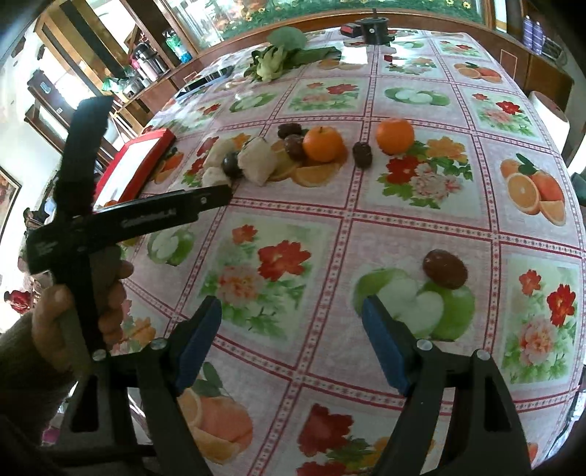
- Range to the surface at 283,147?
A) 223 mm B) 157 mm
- A)
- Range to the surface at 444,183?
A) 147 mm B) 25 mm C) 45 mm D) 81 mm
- A)
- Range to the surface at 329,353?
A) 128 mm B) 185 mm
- A)
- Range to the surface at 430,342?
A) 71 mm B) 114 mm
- A)
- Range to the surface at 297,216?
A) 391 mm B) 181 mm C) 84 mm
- B)
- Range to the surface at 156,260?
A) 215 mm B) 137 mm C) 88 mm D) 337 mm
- A)
